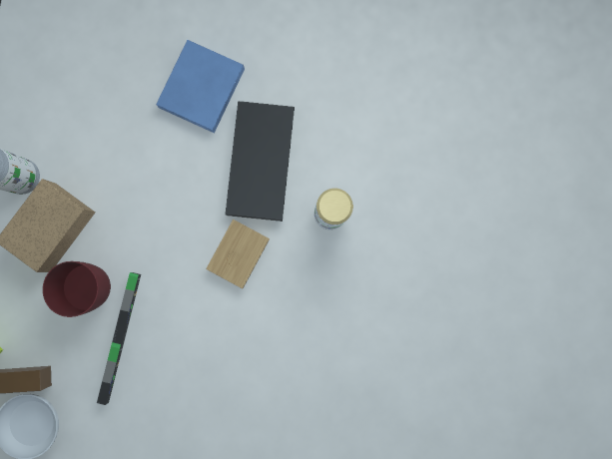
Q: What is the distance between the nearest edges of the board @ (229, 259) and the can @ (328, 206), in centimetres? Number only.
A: 8
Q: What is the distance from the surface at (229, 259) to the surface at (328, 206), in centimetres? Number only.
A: 21
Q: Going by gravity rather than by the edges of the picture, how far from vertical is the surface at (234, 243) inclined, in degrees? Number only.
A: 90
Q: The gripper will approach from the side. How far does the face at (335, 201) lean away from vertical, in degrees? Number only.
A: 90
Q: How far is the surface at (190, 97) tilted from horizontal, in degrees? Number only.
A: 0
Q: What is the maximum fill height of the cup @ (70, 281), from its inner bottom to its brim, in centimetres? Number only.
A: 7
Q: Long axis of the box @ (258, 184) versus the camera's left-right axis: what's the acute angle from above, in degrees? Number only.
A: 84
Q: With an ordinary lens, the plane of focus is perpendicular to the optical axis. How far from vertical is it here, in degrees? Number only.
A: 86
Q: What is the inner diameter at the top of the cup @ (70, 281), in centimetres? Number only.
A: 8
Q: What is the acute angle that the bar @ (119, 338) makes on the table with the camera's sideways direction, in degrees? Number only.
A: 77
